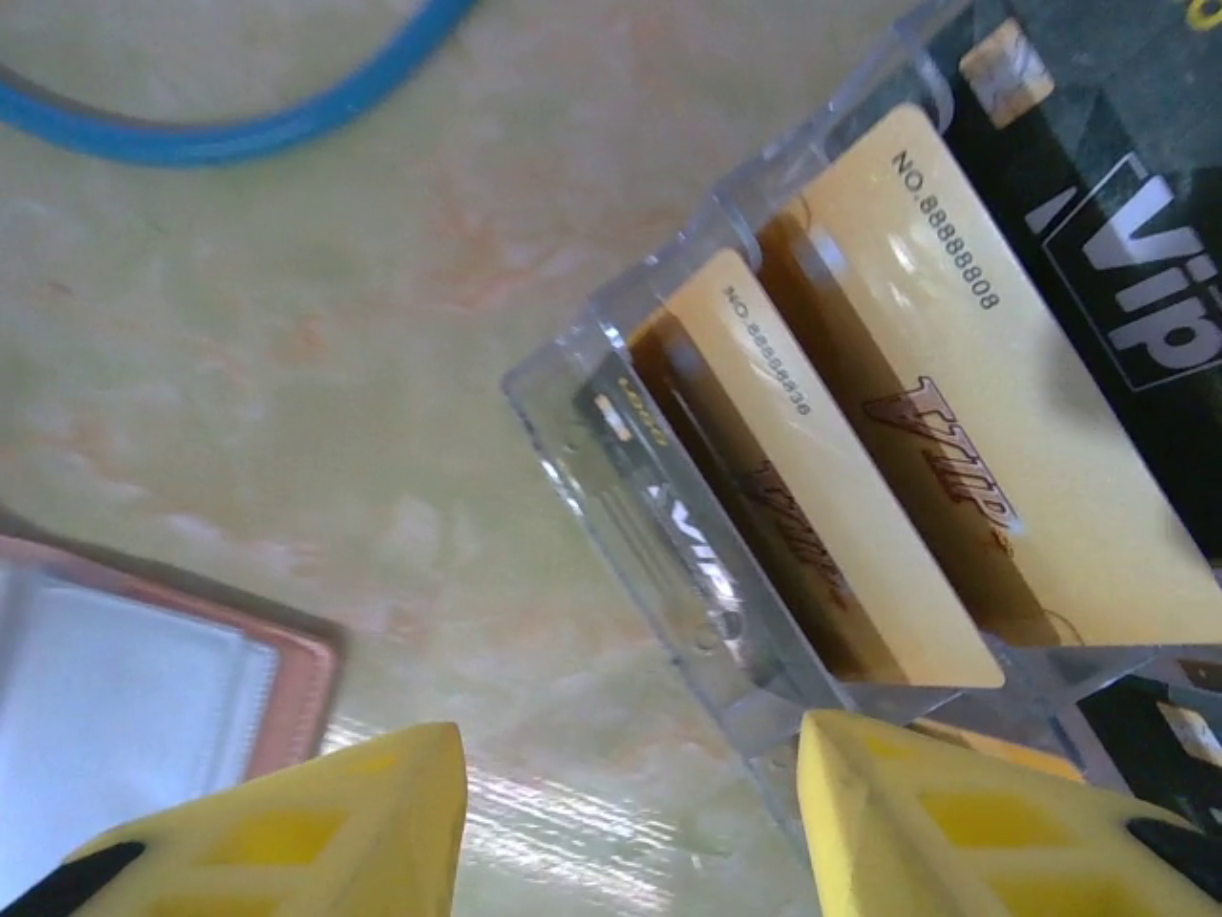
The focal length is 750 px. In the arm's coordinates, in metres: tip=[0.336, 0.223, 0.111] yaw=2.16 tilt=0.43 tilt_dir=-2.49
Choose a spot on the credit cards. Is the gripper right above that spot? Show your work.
Credit cards: pixel (936, 461)
Spot straight below the gripper: (639, 601)
Offset right in the picture: about 0.050 m
Offset up in the picture: about 0.035 m
Picture right, in the arm's axes = (cos(yaw), sin(yaw)) = (cos(2.16), sin(2.16)) = (-0.556, 0.831)
Picture up, in the arm's axes = (-sin(yaw), cos(yaw)) = (-0.831, -0.556)
Move = offset right * picture right + offset up * picture up = 0.050 * (-0.556, 0.831) + 0.035 * (-0.831, -0.556) = (-0.057, 0.022) m
New position = tip + move = (0.336, 0.223) + (-0.057, 0.022) = (0.279, 0.245) m
Distance to move = sqrt((-0.057)^2 + 0.022^2) = 0.061 m
Lined up (within 0.02 m)? 0.061 >= 0.02, so no
